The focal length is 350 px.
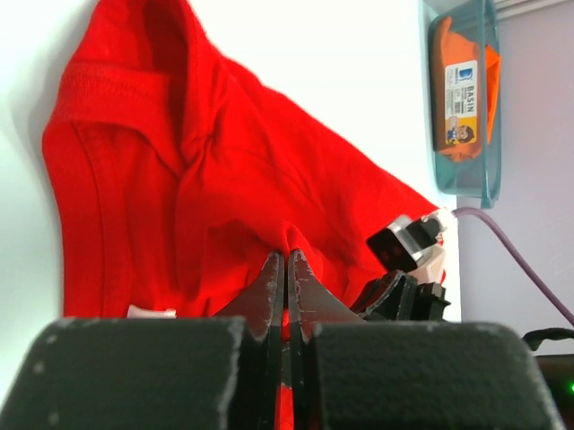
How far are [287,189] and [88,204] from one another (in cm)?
12.9

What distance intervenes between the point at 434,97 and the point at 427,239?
0.400 metres

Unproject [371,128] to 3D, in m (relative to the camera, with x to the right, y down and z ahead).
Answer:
(0.090, -0.089, 0.378)

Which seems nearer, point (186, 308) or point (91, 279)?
point (91, 279)

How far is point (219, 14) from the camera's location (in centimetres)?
19.9

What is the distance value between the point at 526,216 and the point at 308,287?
2.659 ft

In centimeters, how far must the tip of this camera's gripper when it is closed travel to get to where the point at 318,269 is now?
12.6

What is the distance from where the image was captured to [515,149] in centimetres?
71.9

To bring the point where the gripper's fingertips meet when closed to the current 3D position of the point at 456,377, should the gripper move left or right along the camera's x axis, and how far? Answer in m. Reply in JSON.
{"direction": "right", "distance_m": 0.017}

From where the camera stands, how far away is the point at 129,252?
153mm

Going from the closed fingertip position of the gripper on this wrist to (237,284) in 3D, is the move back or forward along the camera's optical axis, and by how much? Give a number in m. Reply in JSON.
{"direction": "forward", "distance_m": 0.036}

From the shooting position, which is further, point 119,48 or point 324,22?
point 324,22

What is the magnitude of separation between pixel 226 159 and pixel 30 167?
0.093m

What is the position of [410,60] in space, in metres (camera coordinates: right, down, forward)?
(0.173, -0.213, 0.493)

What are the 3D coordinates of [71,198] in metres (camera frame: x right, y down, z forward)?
(-0.085, -0.005, 0.136)

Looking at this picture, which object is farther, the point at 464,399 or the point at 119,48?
the point at 119,48

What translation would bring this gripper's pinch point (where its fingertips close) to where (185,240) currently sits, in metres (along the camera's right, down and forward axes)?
(-0.049, -0.003, 0.023)

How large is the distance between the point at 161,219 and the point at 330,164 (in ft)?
0.514

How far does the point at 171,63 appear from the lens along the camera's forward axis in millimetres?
167

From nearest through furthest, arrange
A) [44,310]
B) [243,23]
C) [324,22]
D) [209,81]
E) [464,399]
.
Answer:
[464,399], [44,310], [209,81], [243,23], [324,22]

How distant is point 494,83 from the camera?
686 mm

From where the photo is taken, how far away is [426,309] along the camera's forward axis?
224 millimetres

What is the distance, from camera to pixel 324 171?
27.9 centimetres

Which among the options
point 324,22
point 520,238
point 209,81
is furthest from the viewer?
point 520,238

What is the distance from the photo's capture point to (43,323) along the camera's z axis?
0.419ft

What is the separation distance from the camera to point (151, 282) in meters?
0.158

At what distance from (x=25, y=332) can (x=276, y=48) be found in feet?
0.704
